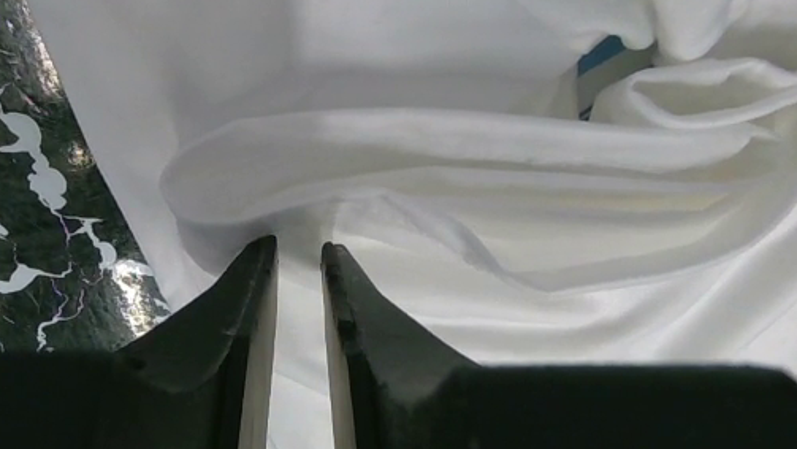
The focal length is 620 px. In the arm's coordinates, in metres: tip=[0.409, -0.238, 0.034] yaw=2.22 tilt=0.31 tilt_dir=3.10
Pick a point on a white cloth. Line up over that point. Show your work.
White cloth: at (322, 3)
Spot straight below the gripper: (298, 248)
Error right in the picture ≈ 0.007 m
Error up in the picture ≈ 0.059 m
Picture right, in the arm's axes = (cos(yaw), sin(yaw)) = (cos(2.22), sin(2.22)) = (-0.605, 0.797)
Picture up, in the arm's axes = (-sin(yaw), cos(yaw)) = (-0.797, -0.605)
Move = error right × picture right + error up × picture up = 0.007 × (-0.605, 0.797) + 0.059 × (-0.797, -0.605) = (-0.051, -0.030) m
Goal = tip + move = (0.409, -0.238) + (-0.051, -0.030) = (0.358, -0.268) m
Length of the move = √((-0.051)² + (-0.030)²) = 0.059 m
Lined up to begin with (within 0.02 m)? 0.059 ≥ 0.02, so no
